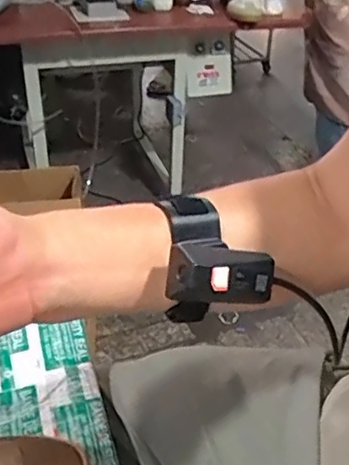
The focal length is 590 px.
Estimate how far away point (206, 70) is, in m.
1.813
